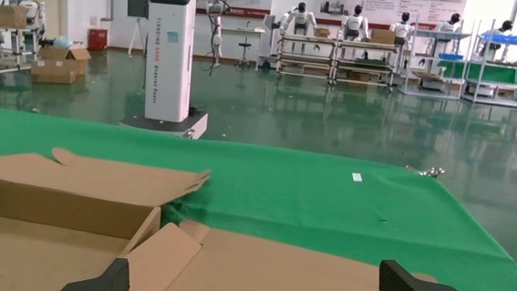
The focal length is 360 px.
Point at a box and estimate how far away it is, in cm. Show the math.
Pixel: (5, 16)
Edges: (9, 27), (10, 5)
Span in pixels = √((10 − 9)² + (27 − 5)²) = 22 px
Actual span ≈ 29.2 cm
Depth = focal length × actual span / span in pixels = 360 × 29.2 / 22 = 477.8 cm
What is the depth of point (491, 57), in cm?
515.9
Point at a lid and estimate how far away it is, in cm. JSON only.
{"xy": [130, 183], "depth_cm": 57.8}
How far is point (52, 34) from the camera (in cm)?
620.8
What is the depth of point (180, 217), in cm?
50.3
